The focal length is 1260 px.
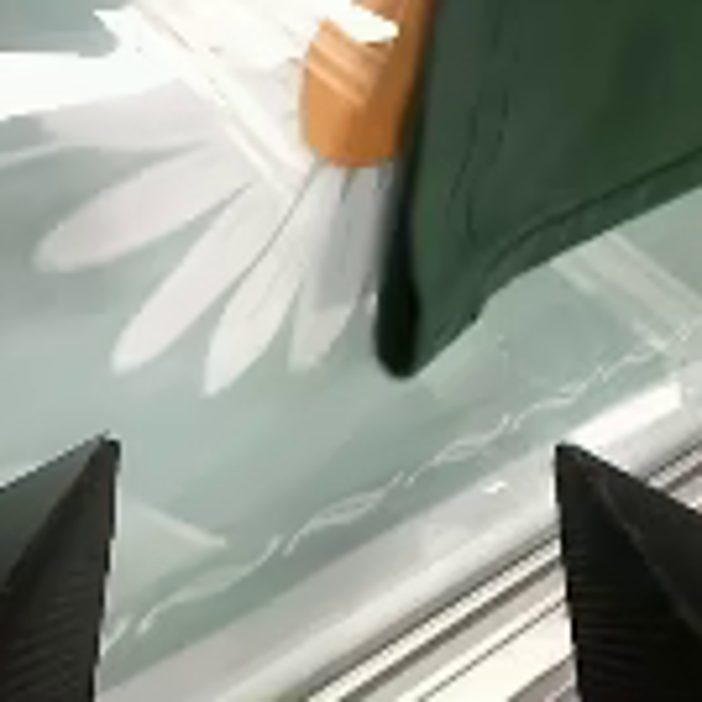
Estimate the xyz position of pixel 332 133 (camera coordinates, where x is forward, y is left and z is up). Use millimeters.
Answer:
(192, 3, 33)

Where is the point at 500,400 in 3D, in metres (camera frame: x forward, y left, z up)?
(0.296, -0.035, -0.012)

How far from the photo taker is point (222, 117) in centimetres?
17.3

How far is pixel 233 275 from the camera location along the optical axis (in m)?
0.197

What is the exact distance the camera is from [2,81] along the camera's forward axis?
0.476ft

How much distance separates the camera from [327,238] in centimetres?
20.8

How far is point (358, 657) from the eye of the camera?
337 mm

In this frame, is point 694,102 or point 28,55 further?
point 694,102

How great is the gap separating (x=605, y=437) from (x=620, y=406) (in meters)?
0.012

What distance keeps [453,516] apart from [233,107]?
0.561ft

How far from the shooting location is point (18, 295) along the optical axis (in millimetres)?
169

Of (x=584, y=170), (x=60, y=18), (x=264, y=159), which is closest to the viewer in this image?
(x=60, y=18)

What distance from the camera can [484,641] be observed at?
371 mm

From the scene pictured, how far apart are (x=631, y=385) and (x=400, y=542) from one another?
3.36 inches

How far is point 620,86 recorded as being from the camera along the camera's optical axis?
0.239m

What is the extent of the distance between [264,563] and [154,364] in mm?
82

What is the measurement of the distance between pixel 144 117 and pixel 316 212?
0.044m

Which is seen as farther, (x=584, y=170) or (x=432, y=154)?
(x=584, y=170)

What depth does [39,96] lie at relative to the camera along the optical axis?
15.0 centimetres

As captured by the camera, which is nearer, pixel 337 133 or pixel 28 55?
pixel 28 55

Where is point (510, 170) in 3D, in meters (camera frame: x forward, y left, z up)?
(0.230, -0.029, 0.033)

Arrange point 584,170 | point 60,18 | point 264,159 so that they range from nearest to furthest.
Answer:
point 60,18 → point 264,159 → point 584,170

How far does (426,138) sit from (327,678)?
17.5cm
